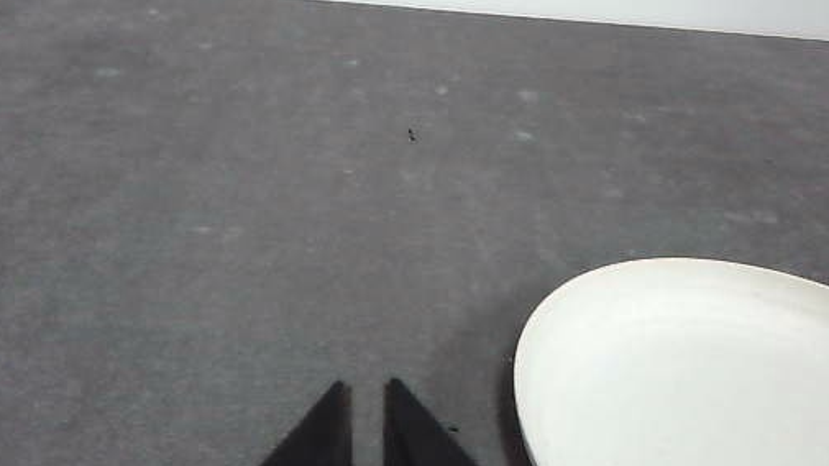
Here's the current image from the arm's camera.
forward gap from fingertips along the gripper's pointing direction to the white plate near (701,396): 6 in
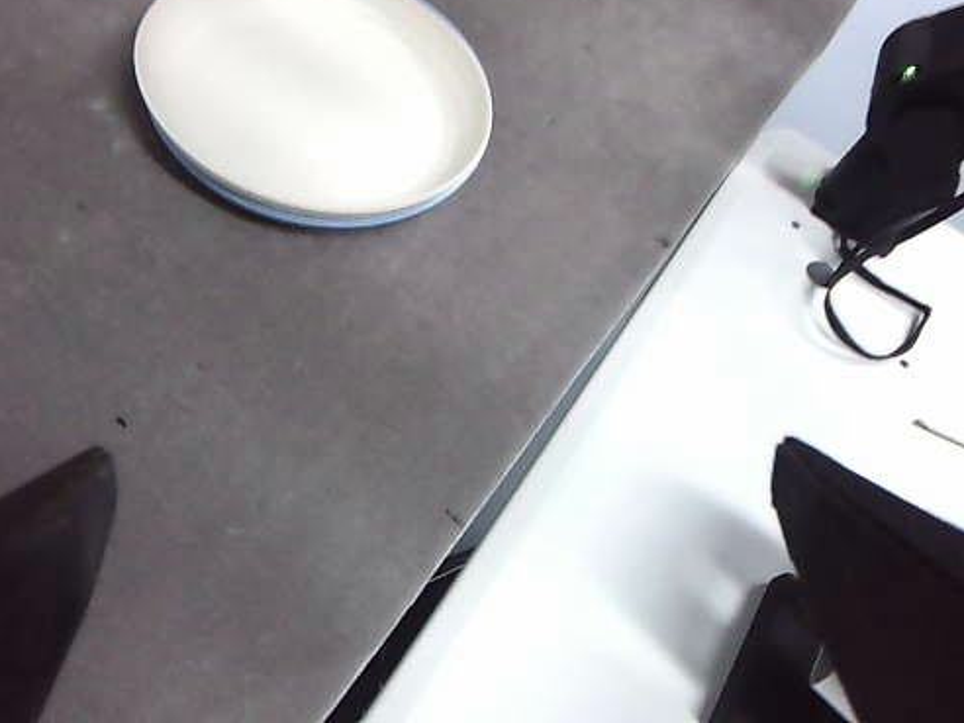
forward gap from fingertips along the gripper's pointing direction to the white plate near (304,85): 17 in
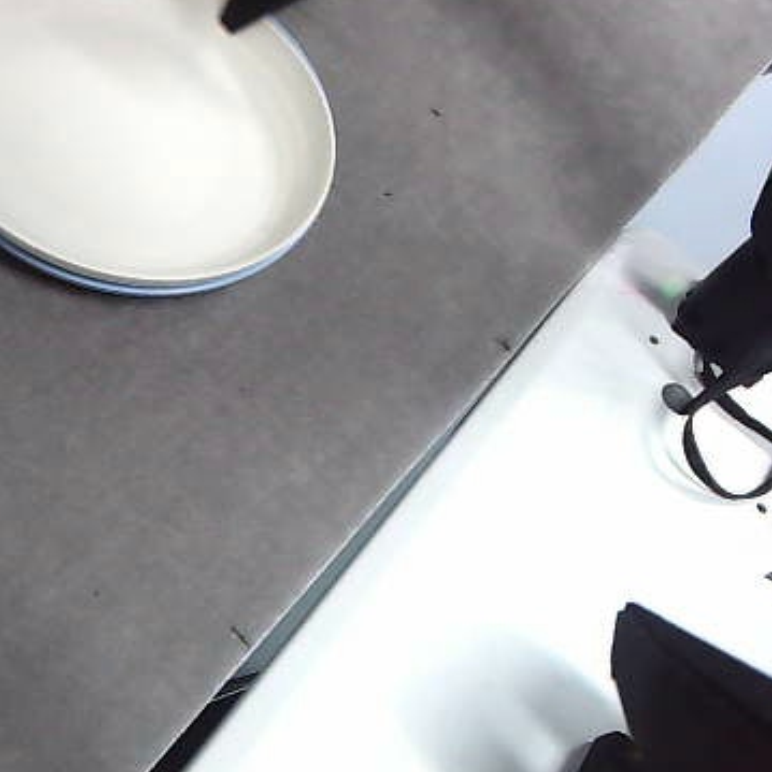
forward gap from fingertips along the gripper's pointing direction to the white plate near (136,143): 16 in
